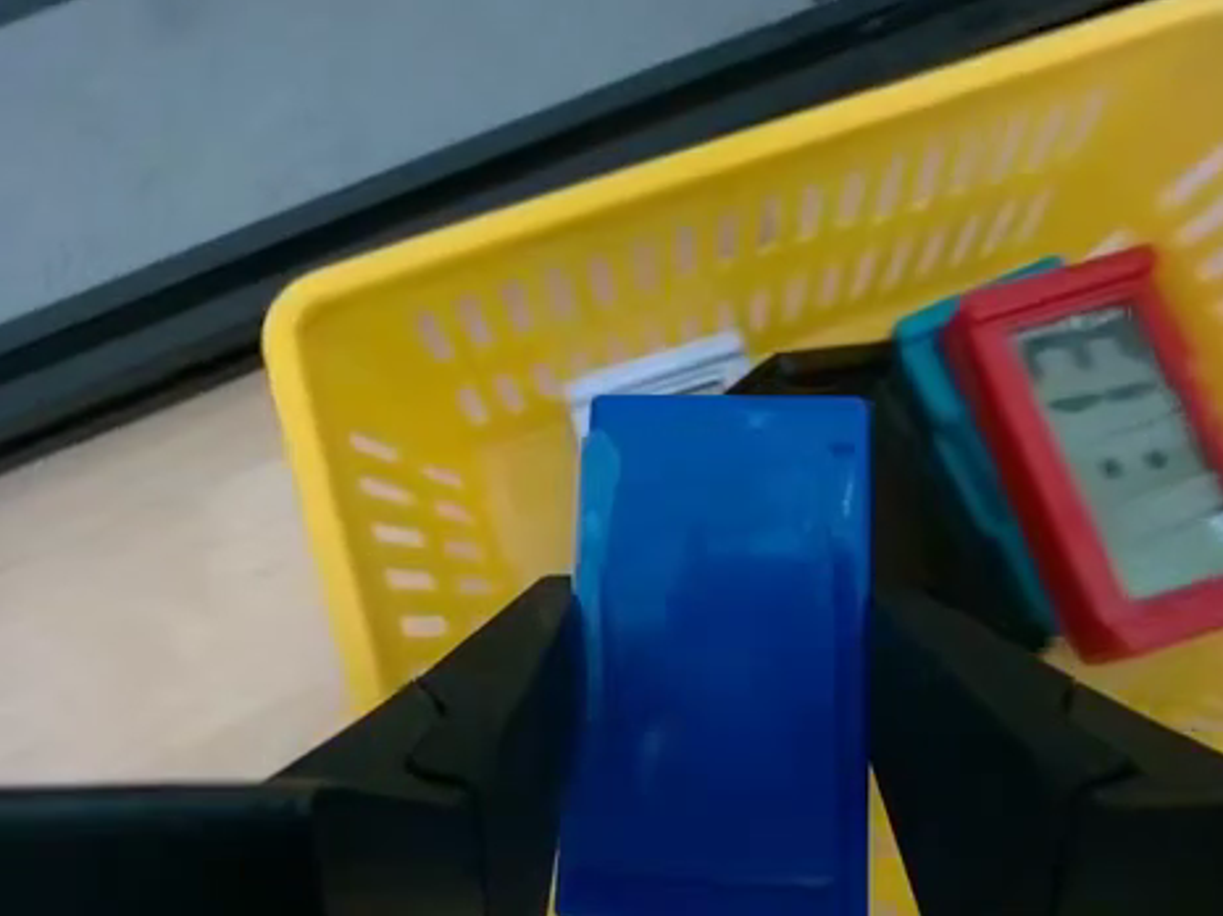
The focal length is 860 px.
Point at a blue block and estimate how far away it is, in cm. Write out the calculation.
Location: (727, 643)
Edge pixels: (581, 656), (865, 659)
Apparent size = √((865 − 581)² + (659 − 656)²) = 284 px
Actual size ≈ 3.0 cm
Distance = focal length × actual size / apparent size = 860 × 3.0 / 284 = 9.1 cm
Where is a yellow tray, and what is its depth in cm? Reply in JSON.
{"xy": [443, 369], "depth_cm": 13.9}
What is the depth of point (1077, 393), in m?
0.13
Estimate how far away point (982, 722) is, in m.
0.07
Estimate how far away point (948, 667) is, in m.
0.08
